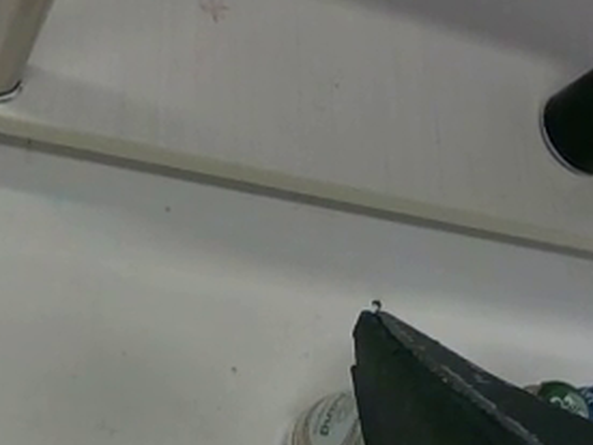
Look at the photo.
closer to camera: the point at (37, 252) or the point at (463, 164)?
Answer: The point at (37, 252).
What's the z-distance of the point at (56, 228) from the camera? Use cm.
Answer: 42.8 centimetres.
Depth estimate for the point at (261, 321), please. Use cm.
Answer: 46.9 centimetres.
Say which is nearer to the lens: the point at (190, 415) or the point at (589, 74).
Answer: The point at (190, 415).
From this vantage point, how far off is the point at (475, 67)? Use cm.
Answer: 52.5 centimetres.
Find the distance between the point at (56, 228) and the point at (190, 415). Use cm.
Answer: 11.9 centimetres.
